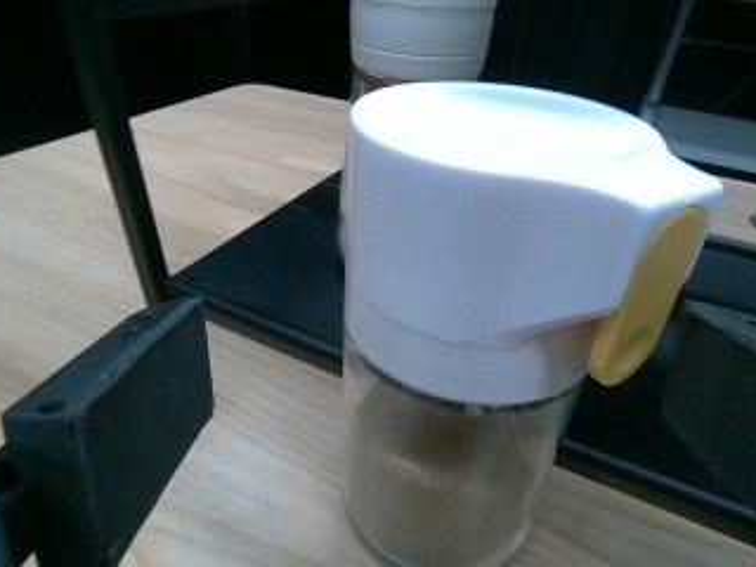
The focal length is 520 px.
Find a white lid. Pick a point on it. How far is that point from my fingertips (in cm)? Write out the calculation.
Where the fingertips would meet: pixel (431, 313), depth ≈ 11.2 cm
White lid: pixel (516, 185), depth ≈ 7.5 cm
Ahead = object depth - fingertip depth = 7.5 - 11.2 = -3.7 cm
Right of the fingertips ≈ 0.9 cm
Down from the fingertips ≈ -2.1 cm
Total distance = √(ahead² + right² + down²) = √((-3.7)² + 0.9² + (-2.1)²) = 4.3 cm
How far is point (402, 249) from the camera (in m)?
0.089
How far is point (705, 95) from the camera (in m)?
1.619
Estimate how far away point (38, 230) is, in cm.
30.6
